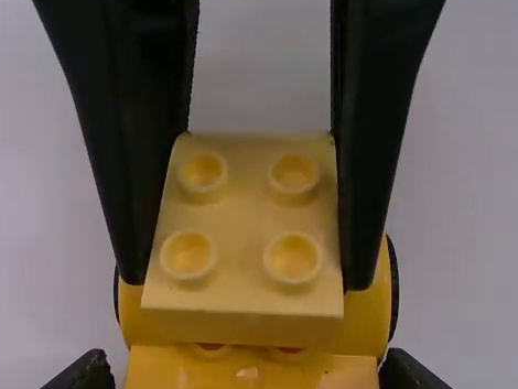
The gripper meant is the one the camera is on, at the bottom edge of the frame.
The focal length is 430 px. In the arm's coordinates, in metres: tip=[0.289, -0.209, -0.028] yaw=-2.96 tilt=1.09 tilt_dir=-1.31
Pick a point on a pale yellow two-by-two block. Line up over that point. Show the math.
Pale yellow two-by-two block: pixel (241, 209)
Spot straight below the gripper: (240, 375)
Offset right in the picture ≈ 0.006 m
Offset up in the picture ≈ 0.019 m
Picture right, in the arm's axes = (cos(yaw), sin(yaw)) = (cos(-2.96), sin(-2.96)) = (-0.984, -0.181)
Picture up, in the arm's axes = (-sin(yaw), cos(yaw)) = (0.181, -0.984)
Move = offset right × picture right + offset up × picture up = 0.006 × (-0.984, -0.181) + 0.019 × (0.181, -0.984) = (-0.002, -0.020) m
Goal = tip + move = (0.289, -0.209) + (-0.002, -0.020) = (0.287, -0.229) m
Length of the move = √((-0.002)² + (-0.020)²) = 0.02010 m
Lined up already (within 0.02 m)? 0.02010 ≥ 0.02, so no
